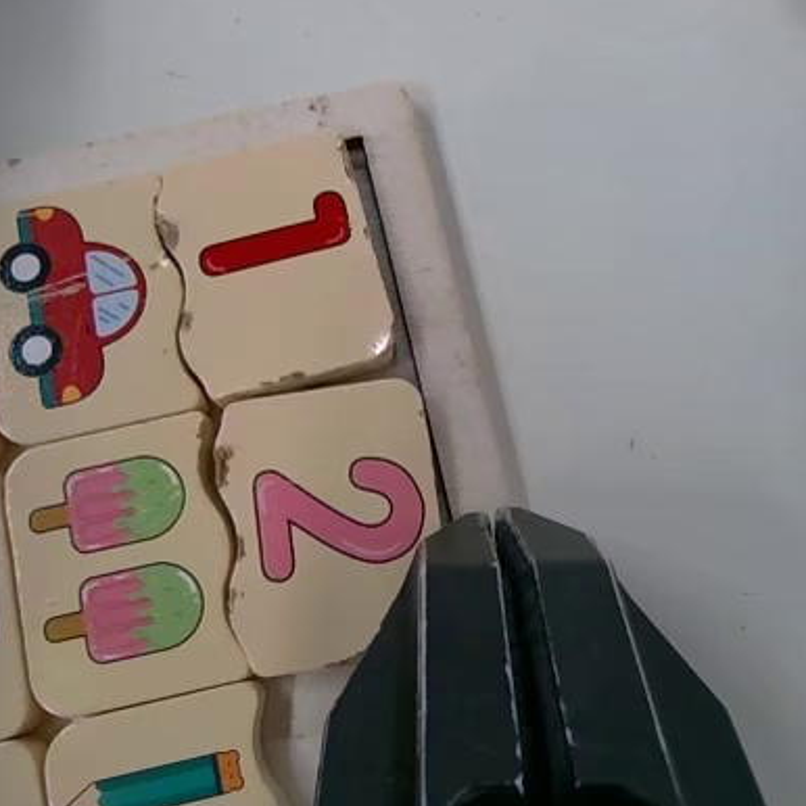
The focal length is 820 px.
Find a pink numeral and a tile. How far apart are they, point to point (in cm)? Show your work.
Pink numeral: at (285, 508), depth ≈ 10.7 cm
Tile: at (268, 236), depth ≈ 11.4 cm
Gap across the image ≈ 3.8 cm
Depth gap = 11.4 − 10.7 = 0.7 cm
Distance = √(gap across the image² + depth gap²) = √(3.8² + 0.7²) = 3.9 cm
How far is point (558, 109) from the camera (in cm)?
12.3
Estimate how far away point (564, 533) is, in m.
0.096
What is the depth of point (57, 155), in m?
0.120
